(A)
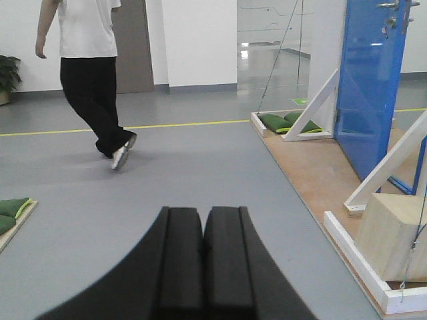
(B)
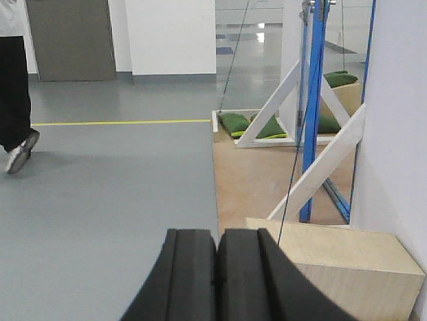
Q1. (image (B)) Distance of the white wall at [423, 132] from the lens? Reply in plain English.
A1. The white wall at [423, 132] has a depth from the camera of 1.11 m.

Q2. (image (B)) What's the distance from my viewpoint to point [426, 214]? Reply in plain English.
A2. The estimated depth of point [426, 214] from the camera is 1.11 m.

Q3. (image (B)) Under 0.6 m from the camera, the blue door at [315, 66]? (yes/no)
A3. No.

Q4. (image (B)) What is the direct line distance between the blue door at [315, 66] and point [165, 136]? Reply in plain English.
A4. Taking depth into account, the blue door at [315, 66] and point [165, 136] are 1.67 m apart.

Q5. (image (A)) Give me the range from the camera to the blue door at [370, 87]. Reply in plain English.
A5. The blue door at [370, 87] sits 1.86 m from the camera.

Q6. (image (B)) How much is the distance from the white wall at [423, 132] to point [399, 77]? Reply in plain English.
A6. Measured in 3D, the distance from the white wall at [423, 132] to point [399, 77] is 0.22 m.

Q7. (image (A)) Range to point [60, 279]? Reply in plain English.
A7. Relative to the camera, point [60, 279] sits at a depth of 1.37 m.

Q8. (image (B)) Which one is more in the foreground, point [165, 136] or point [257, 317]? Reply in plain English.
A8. Between point [165, 136] and point [257, 317], the one closer to the camera is point [257, 317].

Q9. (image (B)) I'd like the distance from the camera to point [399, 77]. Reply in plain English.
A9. The estimated depth of point [399, 77] from the camera is 1.24 m.

